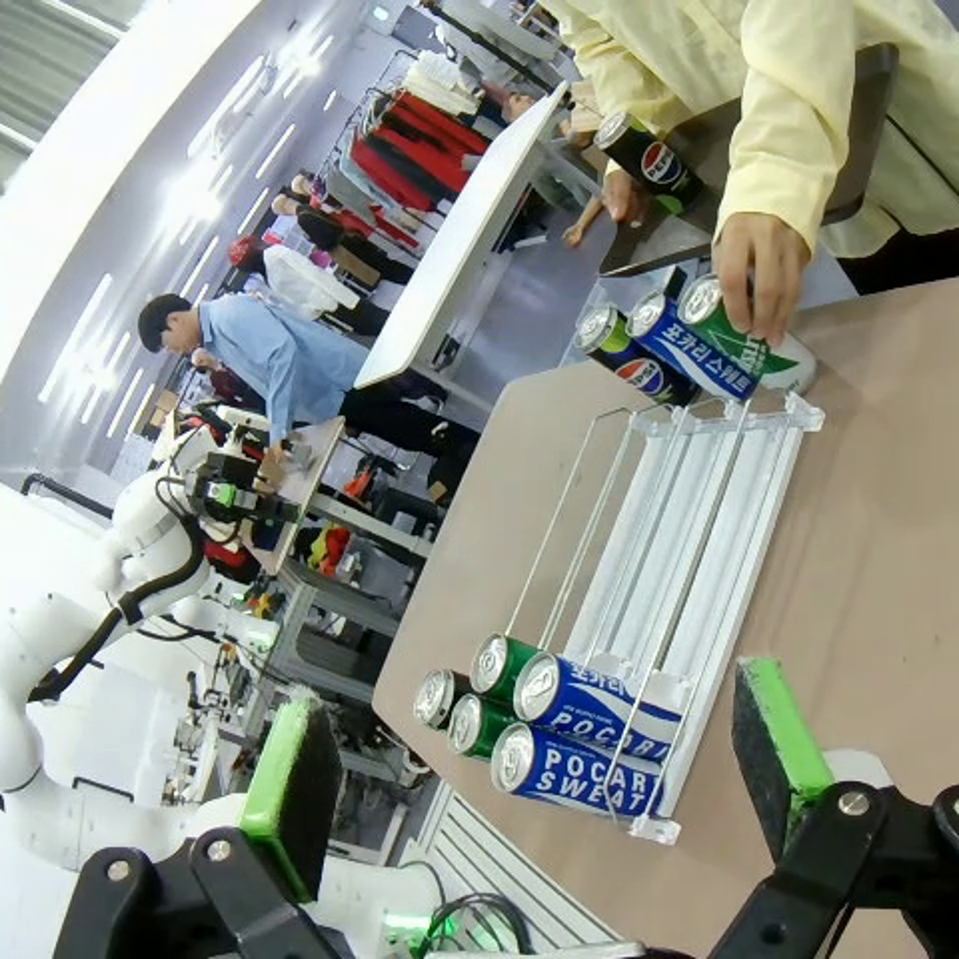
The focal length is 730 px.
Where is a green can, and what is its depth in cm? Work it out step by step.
Position in the image: (786, 368)
Opposite edges: (686, 289), (808, 386)
Size in the image = √((808 - 686)² + (386 - 289)²) = 156 px
Actual size ≈ 13.8 cm
Depth = focal length · actual size / size in the image = 730 · 13.8 / 156 = 64.6 cm
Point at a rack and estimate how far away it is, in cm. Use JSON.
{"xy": [678, 524], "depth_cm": 68.5}
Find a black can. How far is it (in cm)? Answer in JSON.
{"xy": [626, 140], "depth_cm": 70.0}
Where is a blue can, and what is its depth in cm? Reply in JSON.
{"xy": [536, 764], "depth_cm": 48.4}
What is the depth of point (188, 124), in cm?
350.6
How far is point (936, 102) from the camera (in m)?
0.566
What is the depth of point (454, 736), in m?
0.578
